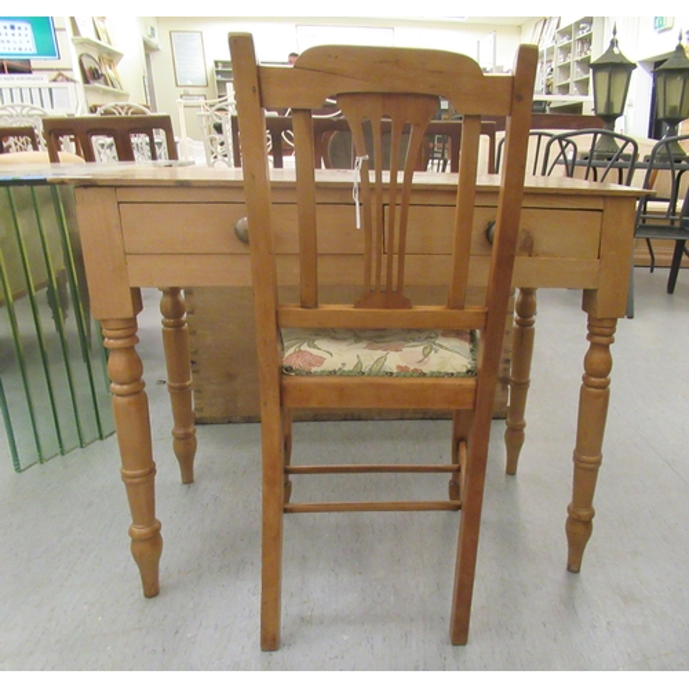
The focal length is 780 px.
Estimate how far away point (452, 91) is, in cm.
114.7
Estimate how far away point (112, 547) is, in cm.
168.9
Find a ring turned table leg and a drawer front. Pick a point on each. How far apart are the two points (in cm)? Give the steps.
Ring turned table leg: pixel (134, 447), depth: about 148.9 cm
Drawer front: pixel (222, 230), depth: about 139.0 cm
Difference across the image: about 44.1 cm
Depth difference = 148.9 - 139.0 = 9.9 cm
Total distance = sqrt(difference across the image^2 + depth difference^2) = sqrt(44.1^2 + 9.9^2) = 45.2 cm
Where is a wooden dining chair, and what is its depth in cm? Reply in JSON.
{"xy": [378, 273], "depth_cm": 128.3}
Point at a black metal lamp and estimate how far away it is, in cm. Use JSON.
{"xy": [611, 90], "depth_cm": 368.6}
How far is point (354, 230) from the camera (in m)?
1.39
